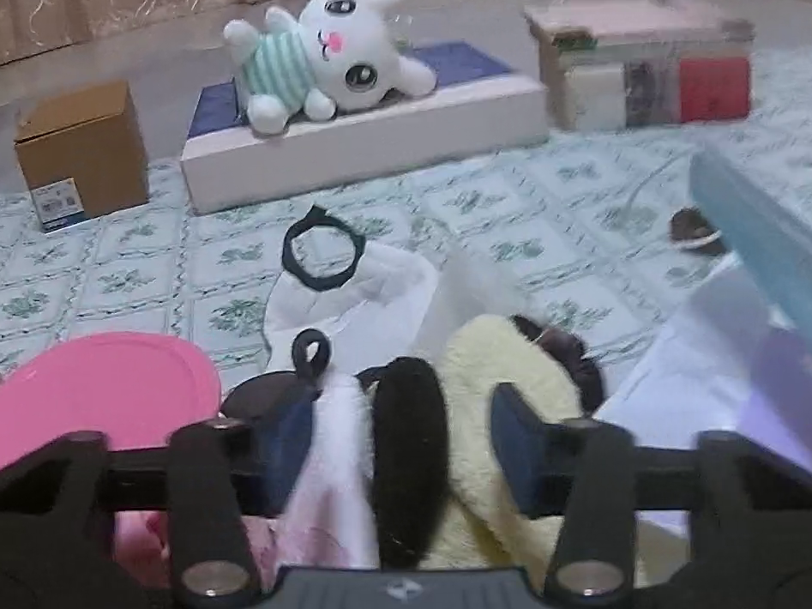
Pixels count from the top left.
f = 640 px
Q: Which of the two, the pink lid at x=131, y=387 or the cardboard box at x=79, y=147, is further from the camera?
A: the cardboard box
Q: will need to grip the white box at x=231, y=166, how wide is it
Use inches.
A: 2.5 inches
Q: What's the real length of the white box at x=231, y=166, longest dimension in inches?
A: 14.1 inches
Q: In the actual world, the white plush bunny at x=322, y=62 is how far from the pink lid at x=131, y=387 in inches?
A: 17.6 inches
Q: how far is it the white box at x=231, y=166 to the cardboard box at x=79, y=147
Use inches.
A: 6.7 inches
